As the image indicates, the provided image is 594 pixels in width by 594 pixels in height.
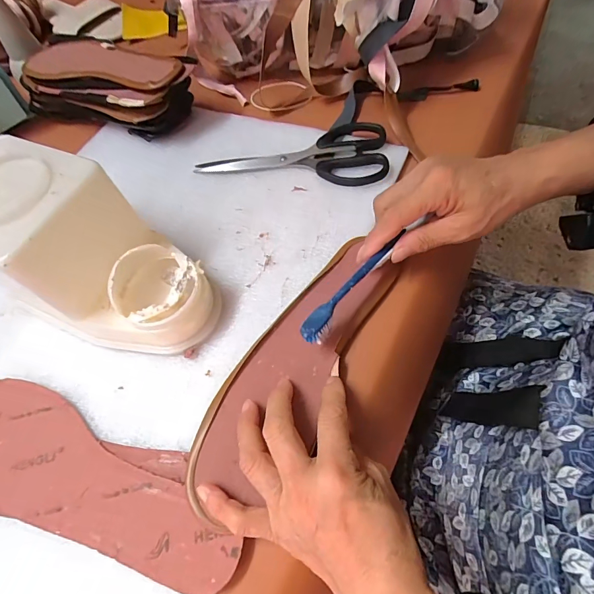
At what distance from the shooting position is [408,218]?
0.942 feet

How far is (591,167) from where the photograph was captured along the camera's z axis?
0.893ft

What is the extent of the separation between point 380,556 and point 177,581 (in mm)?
126

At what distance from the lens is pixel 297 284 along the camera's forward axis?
0.33 metres

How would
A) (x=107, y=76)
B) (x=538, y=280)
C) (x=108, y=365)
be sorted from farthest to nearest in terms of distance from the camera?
(x=538, y=280) > (x=107, y=76) > (x=108, y=365)

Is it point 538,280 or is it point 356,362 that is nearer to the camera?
point 356,362

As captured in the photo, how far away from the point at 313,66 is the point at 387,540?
0.52 m

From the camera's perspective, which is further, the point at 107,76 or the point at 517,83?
the point at 517,83

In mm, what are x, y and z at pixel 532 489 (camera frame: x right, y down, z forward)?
(153, 125, 248)

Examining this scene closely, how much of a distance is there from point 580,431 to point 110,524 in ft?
0.96

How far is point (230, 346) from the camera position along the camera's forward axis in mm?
310

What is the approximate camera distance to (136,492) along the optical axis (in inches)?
10.14

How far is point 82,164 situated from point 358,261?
0.22 m

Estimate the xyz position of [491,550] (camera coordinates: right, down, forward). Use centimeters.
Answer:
(13.4, 17.5, 26.3)

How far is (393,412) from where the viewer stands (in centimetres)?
31.9

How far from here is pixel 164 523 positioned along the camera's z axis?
24.6 centimetres

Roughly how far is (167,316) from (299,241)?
5.38 inches

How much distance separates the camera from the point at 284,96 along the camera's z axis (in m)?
0.47

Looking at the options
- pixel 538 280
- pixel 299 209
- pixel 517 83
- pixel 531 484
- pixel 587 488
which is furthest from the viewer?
pixel 538 280

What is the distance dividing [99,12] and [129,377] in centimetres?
58.1

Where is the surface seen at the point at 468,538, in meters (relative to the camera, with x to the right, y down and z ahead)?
(0.129, 0.182, 0.288)

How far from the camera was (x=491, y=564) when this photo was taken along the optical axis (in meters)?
0.26

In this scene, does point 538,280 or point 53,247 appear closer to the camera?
point 53,247
